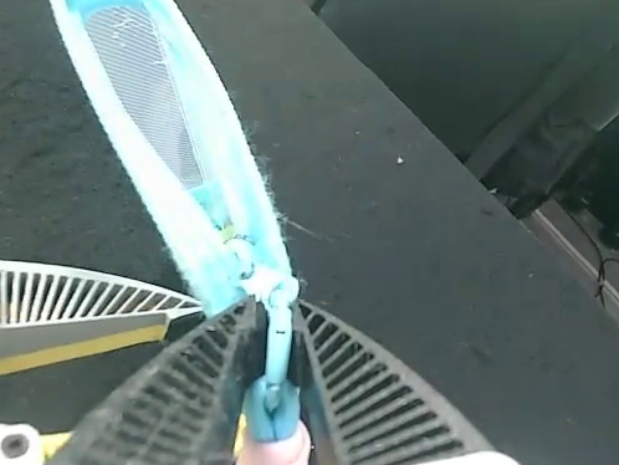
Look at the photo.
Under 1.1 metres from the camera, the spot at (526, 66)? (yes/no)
Yes.
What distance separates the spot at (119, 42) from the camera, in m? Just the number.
0.150
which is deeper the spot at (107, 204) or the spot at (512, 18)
spot at (512, 18)
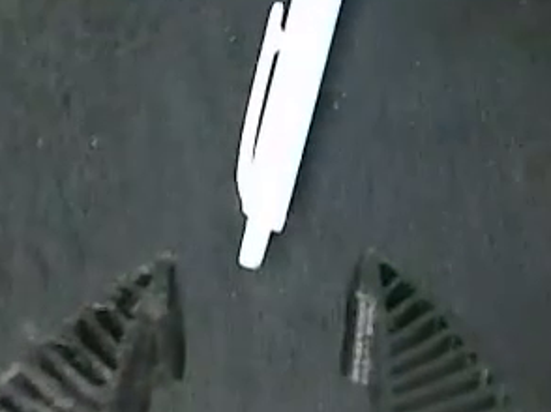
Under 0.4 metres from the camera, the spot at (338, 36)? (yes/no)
Yes.
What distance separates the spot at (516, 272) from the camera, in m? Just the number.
0.210
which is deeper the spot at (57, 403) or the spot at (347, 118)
spot at (347, 118)
